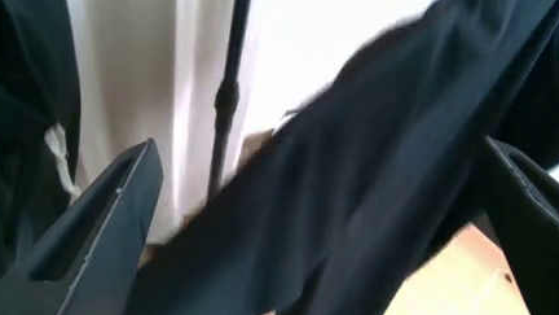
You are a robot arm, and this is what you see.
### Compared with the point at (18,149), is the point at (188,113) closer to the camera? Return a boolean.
False

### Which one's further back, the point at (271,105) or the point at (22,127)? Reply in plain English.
As for the point at (271,105) and the point at (22,127), the farther away is the point at (271,105).

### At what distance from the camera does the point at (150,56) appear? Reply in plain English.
The image puts the point at (150,56) at a depth of 73.6cm.

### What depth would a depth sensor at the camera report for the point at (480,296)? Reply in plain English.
In camera coordinates, the point at (480,296) has a depth of 143.4cm.

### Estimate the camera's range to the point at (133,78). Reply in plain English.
The camera's distance to the point at (133,78) comes out to 75.2cm.

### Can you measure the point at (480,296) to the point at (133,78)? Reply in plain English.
The point at (133,78) lies at a distance from the point at (480,296) of about 133.1cm.

